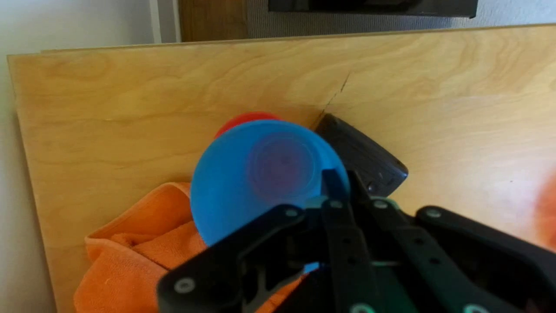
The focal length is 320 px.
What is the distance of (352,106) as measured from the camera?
332 millimetres

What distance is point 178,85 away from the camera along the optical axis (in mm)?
324

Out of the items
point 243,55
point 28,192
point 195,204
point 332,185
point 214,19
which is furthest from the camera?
point 214,19

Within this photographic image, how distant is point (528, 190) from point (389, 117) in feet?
0.586

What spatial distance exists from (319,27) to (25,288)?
0.952 meters

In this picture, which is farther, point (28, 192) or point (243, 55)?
point (28, 192)

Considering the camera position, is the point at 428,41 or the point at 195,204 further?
the point at 428,41

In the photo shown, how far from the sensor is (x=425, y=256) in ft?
0.296

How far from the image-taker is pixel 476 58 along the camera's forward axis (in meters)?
0.327

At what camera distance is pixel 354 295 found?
73 millimetres

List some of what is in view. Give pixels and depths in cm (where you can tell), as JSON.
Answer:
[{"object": "blue cup", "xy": [234, 187], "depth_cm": 18.4}, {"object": "pink cup", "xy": [249, 117]}]

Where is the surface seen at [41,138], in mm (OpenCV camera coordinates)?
(-247, -20, 329)

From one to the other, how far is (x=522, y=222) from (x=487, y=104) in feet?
0.466

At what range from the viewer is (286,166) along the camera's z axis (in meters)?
0.194

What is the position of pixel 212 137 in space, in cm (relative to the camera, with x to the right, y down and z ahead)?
(-7.1, -2.2, 33.4)

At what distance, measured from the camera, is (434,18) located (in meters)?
1.008

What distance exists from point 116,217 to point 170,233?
0.075 meters

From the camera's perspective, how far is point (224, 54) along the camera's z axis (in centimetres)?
32.0
